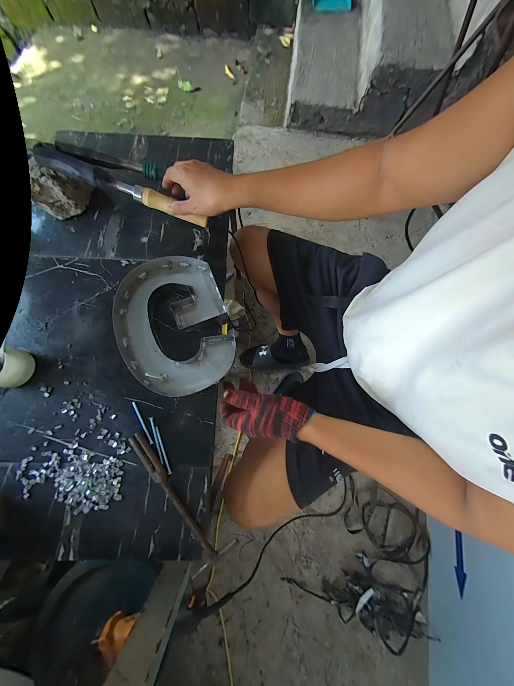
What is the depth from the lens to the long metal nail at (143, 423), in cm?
37.6
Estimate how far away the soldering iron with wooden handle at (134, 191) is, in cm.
42.4
